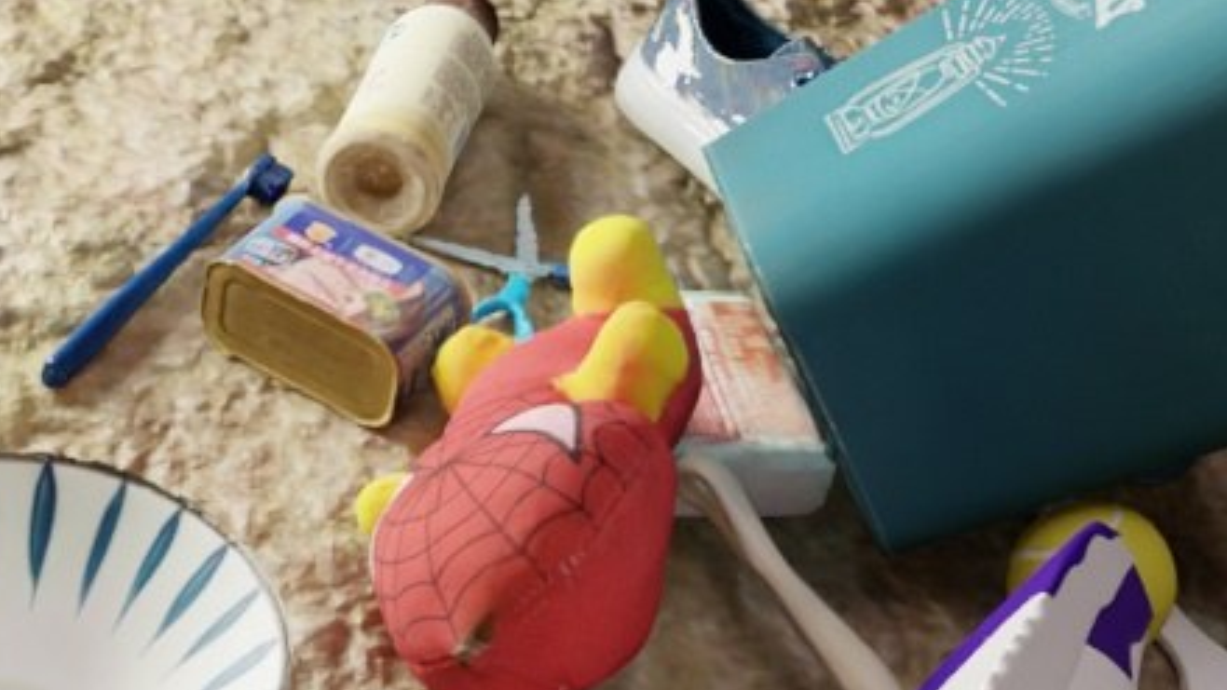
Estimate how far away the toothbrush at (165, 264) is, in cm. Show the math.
Opposite edges: (45, 386), (285, 163)
Real size parallel to the image plane ≈ 13.9 cm
Apparent size = √((285 − 45)² + (386 − 163)²) = 328 px
Focal length ≈ 2560 px
Depth = focal length × real size / apparent size = 2560 × 13.9 / 328 = 108.5 cm
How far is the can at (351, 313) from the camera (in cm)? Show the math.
Opposite edges: (211, 263), (422, 378)
Real size parallel to the image plane ≈ 9.9 cm
Apparent size = √((422 − 211)² + (378 − 263)²) = 240 px
Depth = focal length × real size / apparent size = 2560 × 9.9 / 240 = 105.6 cm
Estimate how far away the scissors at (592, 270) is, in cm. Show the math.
Opposite edges: (410, 240), (681, 305)
Real size parallel to the image plane ≈ 12.4 cm
Apparent size = √((681 − 410)² + (305 − 240)²) = 279 px
Depth = focal length × real size / apparent size = 2560 × 12.4 / 279 = 113.8 cm
